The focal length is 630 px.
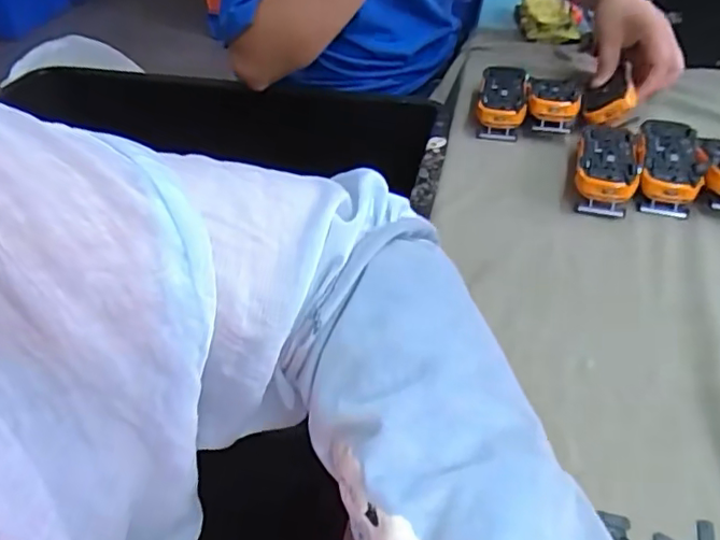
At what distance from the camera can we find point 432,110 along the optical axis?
0.741 metres

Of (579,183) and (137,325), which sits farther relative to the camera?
(579,183)

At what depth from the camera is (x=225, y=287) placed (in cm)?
25.9

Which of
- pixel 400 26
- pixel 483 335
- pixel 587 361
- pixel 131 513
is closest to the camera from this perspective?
pixel 483 335

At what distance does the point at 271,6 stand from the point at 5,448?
58.6cm

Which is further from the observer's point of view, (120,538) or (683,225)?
(683,225)

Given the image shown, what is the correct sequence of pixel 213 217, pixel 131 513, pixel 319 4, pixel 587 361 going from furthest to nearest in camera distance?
pixel 319 4 > pixel 587 361 > pixel 131 513 > pixel 213 217

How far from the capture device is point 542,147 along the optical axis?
2.237 ft

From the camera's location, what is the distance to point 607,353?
46.0 centimetres

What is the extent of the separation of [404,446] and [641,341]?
0.282m

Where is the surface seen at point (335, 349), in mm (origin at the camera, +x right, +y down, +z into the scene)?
(-11, 35, 277)

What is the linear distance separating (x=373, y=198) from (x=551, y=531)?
162 mm

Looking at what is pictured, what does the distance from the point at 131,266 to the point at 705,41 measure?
80.3cm

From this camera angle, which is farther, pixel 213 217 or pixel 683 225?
pixel 683 225

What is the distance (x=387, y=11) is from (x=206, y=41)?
1807 millimetres

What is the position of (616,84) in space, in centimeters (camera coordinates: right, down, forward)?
(28.0, -20.3, 69.2)

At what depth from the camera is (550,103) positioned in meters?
0.660

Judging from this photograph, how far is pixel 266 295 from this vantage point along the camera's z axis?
26.6 centimetres

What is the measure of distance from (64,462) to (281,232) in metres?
0.137

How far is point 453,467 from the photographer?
9.97 inches

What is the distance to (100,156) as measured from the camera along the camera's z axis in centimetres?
23.5

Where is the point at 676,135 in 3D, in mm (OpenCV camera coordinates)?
(311, -133, 624)

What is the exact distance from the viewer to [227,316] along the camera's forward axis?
0.263 meters
